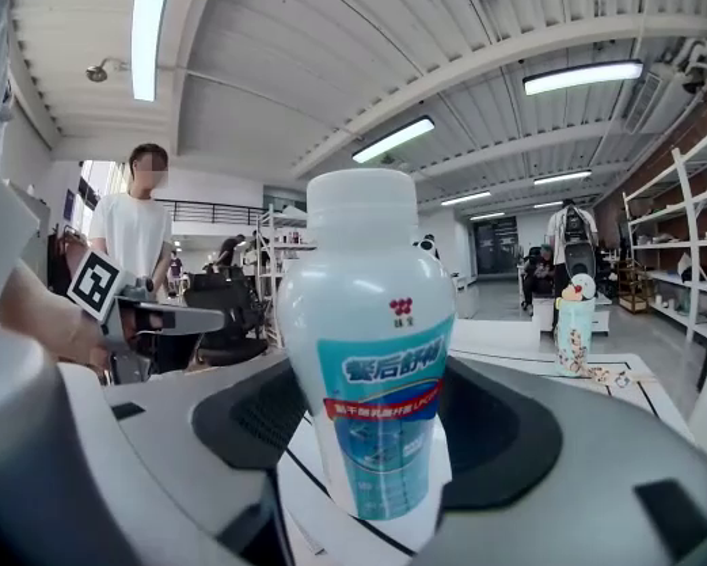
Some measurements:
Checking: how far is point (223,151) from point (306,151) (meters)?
1.284 m

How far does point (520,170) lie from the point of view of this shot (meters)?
3.147 m

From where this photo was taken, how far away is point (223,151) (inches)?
96.9 in

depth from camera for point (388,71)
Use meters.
1.325 m

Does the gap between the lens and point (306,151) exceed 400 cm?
No

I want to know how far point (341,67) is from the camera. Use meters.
1.286 m

